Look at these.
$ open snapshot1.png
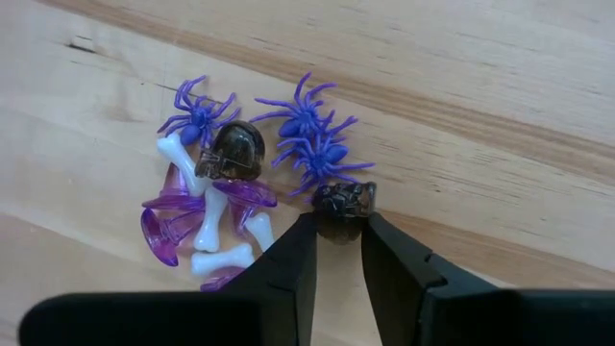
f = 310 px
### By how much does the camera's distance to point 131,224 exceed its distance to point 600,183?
The camera's distance to point 131,224 is greater than its distance to point 600,183 by 2.1 centimetres.

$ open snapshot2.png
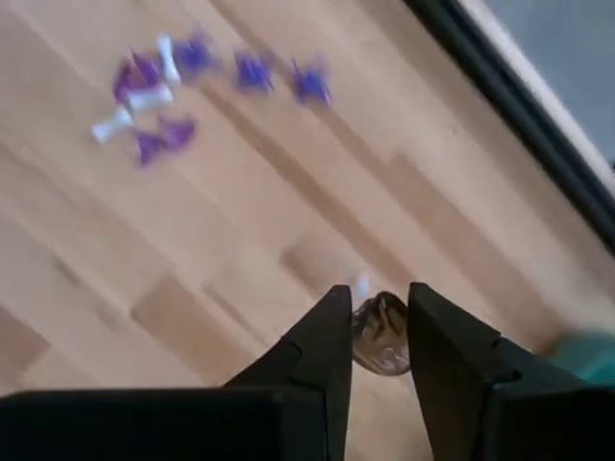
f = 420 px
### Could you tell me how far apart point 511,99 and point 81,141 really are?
distance from point 511,99 to point 81,141 is roughly 28.0 centimetres

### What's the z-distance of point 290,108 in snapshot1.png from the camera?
Measured from the camera, point 290,108 in snapshot1.png is 11.3 centimetres away.

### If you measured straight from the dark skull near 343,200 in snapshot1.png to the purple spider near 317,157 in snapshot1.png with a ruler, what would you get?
A string stretched from the dark skull near 343,200 in snapshot1.png to the purple spider near 317,157 in snapshot1.png would measure 1.7 centimetres.

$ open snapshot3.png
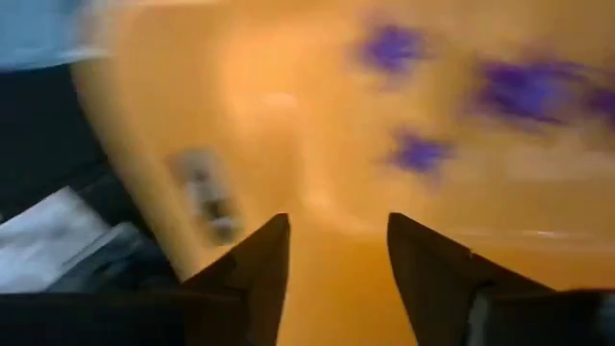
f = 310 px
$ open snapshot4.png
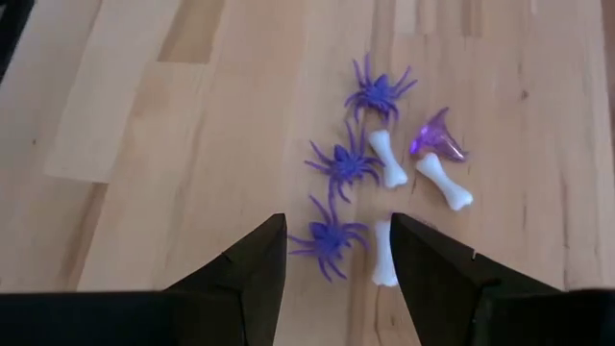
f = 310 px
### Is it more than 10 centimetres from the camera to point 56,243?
yes

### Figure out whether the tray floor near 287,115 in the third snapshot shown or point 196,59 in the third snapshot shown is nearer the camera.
For point 196,59 in the third snapshot shown versus the tray floor near 287,115 in the third snapshot shown, closer to the camera is point 196,59 in the third snapshot shown.

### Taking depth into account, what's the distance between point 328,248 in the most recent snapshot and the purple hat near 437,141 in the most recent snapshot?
The estimated distance from the purple hat near 437,141 in the most recent snapshot to point 328,248 in the most recent snapshot is 6.4 centimetres.

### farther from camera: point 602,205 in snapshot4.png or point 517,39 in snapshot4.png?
Of point 602,205 in snapshot4.png and point 517,39 in snapshot4.png, the one with the larger depth is point 517,39 in snapshot4.png.

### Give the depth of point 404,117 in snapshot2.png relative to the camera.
From the lens, point 404,117 in snapshot2.png is about 28.0 centimetres away.

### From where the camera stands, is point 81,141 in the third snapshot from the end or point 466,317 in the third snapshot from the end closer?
Of point 466,317 in the third snapshot from the end and point 81,141 in the third snapshot from the end, the one nearer the lens is point 466,317 in the third snapshot from the end.

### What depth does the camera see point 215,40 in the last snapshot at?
The distance from the camera to point 215,40 in the last snapshot comes out to 16.5 centimetres.

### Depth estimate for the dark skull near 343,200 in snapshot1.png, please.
The range from the camera to the dark skull near 343,200 in snapshot1.png is 10.7 centimetres.

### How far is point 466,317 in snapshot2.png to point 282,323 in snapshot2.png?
Taking depth into account, point 466,317 in snapshot2.png and point 282,323 in snapshot2.png are 21.7 centimetres apart.

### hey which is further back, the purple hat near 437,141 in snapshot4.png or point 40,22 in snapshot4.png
When the purple hat near 437,141 in snapshot4.png and point 40,22 in snapshot4.png are compared by camera distance, the farther is point 40,22 in snapshot4.png.

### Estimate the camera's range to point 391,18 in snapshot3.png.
Point 391,18 in snapshot3.png lies at roughly 11.9 centimetres from the camera.

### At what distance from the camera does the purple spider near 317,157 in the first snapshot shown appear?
From the lens, the purple spider near 317,157 in the first snapshot shown is about 11.1 centimetres away.

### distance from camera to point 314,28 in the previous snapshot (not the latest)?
The camera sees point 314,28 in the previous snapshot (not the latest) at a depth of 13.5 centimetres.

